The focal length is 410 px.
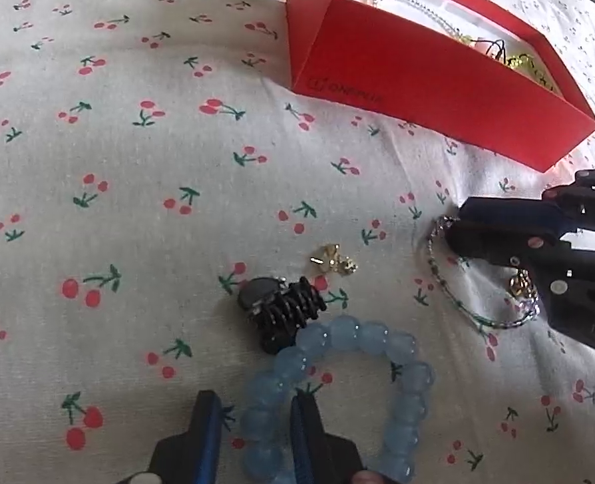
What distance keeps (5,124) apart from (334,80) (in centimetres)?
14.5

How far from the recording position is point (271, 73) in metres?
0.185

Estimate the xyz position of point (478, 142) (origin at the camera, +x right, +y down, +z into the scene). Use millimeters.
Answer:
(103, -59, 214)

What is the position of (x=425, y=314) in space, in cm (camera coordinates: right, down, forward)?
(4.9, 2.6, 14.9)

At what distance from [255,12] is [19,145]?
148mm

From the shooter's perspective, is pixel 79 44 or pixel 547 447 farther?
pixel 79 44

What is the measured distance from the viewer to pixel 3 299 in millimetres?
105

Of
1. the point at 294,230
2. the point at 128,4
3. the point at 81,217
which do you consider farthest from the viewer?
the point at 128,4

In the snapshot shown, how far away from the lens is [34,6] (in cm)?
17.6

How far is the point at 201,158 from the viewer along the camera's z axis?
0.483ft

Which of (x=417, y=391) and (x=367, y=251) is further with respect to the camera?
(x=367, y=251)

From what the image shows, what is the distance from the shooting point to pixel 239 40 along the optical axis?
0.627 ft

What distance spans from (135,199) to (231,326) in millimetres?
55

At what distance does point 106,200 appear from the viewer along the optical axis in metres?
0.130

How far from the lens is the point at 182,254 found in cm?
12.9

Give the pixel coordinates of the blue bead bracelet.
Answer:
(337, 390)

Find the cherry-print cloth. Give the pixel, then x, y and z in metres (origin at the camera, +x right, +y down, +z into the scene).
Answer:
[4, 217], at (-0.101, -0.012, 0.117)

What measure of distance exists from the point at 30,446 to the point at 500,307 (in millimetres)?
186

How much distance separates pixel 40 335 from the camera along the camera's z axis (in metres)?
0.104
